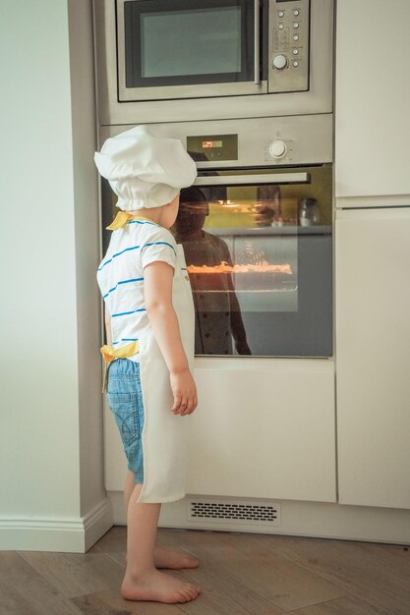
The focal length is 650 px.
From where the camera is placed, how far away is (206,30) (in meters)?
1.96

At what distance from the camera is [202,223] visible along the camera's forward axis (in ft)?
6.53

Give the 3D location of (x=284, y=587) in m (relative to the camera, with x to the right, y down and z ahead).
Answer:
(0.21, 0.72, 1.68)

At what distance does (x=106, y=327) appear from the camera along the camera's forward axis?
6.18 feet

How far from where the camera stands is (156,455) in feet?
5.24

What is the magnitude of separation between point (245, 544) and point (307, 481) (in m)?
0.27

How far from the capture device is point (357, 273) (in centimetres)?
188

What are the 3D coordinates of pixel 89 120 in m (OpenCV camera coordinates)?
(-0.36, -0.58, 2.01)

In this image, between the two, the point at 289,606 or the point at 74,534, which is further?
the point at 74,534

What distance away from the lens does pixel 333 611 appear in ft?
5.05

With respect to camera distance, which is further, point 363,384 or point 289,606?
point 363,384

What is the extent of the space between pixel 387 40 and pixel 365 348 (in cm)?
87

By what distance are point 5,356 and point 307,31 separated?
1.31m

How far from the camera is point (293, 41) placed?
190 cm

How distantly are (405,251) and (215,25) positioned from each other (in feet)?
2.88

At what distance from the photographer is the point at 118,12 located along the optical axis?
6.57 feet

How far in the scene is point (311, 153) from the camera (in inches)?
75.4

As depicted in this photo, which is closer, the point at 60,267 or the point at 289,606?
the point at 289,606

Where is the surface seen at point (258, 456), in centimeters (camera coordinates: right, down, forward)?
(16, 45, 197)

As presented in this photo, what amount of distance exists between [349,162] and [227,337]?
63 cm

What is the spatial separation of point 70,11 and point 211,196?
665 millimetres
